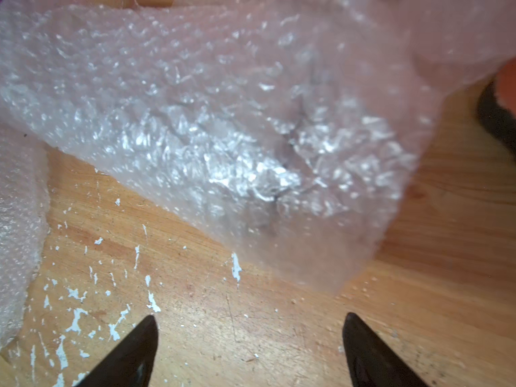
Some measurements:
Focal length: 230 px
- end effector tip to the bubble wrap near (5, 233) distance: 36.9 cm
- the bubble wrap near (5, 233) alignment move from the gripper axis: left by 31.6 cm / down by 7.9 cm
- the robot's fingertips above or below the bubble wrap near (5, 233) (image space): below
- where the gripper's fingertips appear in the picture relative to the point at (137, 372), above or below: above
